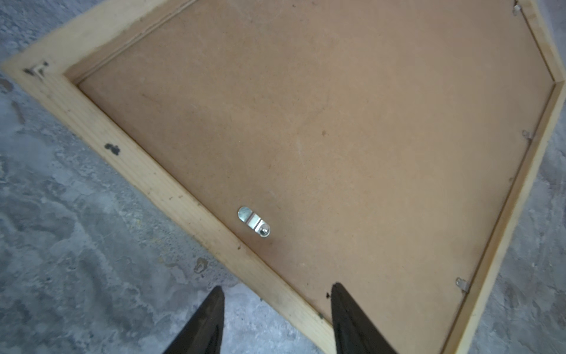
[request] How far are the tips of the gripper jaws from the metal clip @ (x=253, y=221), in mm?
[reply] 45
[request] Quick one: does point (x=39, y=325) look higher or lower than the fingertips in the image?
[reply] lower
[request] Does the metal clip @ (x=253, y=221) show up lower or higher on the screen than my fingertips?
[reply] higher
